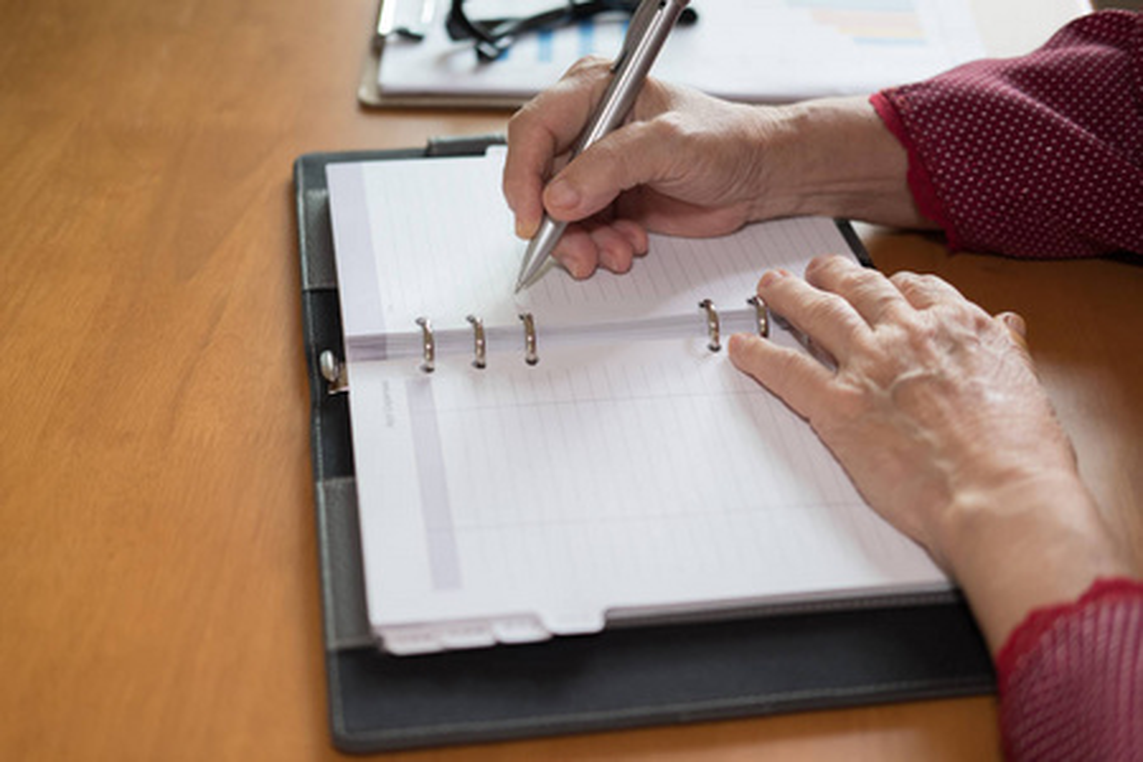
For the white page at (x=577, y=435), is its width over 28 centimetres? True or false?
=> false
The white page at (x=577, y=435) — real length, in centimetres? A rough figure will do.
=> It measures roughly 24 centimetres.
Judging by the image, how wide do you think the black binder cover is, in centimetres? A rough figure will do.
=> 23 centimetres or so.
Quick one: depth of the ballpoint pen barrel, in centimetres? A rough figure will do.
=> I'd say 85 centimetres.
